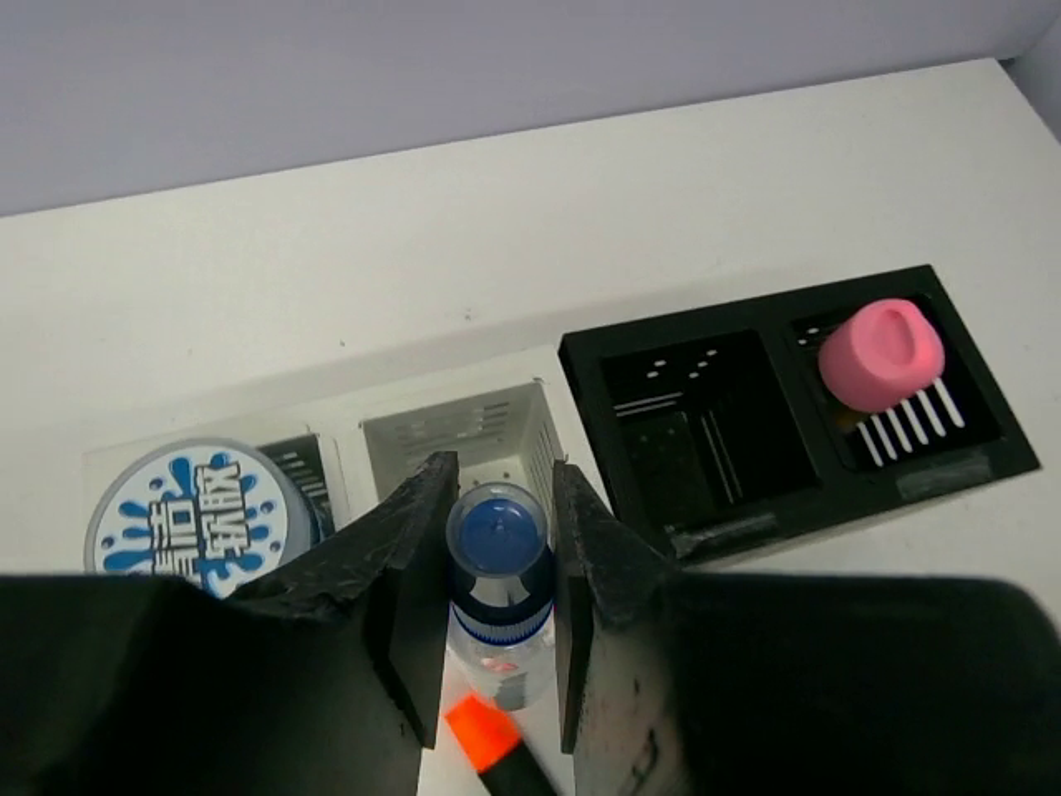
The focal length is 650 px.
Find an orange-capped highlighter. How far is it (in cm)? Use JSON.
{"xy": [499, 755], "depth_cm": 31.6}
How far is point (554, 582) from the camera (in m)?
0.12
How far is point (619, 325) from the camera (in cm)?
28.4
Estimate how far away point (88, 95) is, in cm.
36.7
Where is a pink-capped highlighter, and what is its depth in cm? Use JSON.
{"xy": [882, 357], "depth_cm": 26.7}
